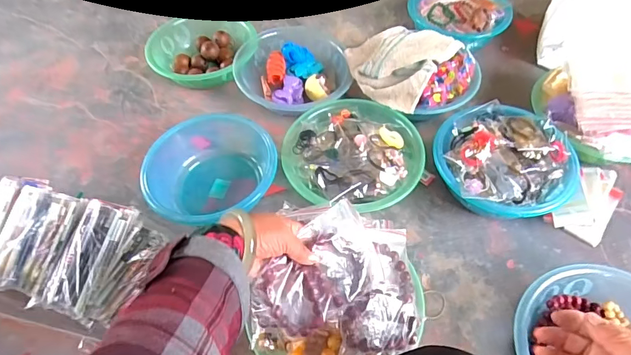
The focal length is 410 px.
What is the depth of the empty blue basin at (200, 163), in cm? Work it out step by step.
Edge pixels: (139, 170), (277, 170)
Actual size: about 24.1 cm
Size in pixels = 277 - 139 = 138 px
Depth = focal length * actual size / size in pixels = 410 * 24.1 / 138 = 71.6 cm
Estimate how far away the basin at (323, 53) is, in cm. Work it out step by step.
Edge pixels: (232, 71), (350, 71)
Actual size: about 24.7 cm
Size in pixels = 350 - 232 = 118 px
Depth = focal length * actual size / size in pixels = 410 * 24.7 / 118 = 85.8 cm
